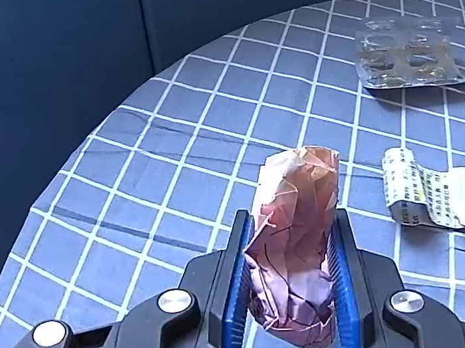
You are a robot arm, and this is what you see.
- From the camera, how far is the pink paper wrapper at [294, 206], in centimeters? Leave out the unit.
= 9.4
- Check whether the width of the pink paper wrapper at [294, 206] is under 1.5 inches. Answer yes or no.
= Yes
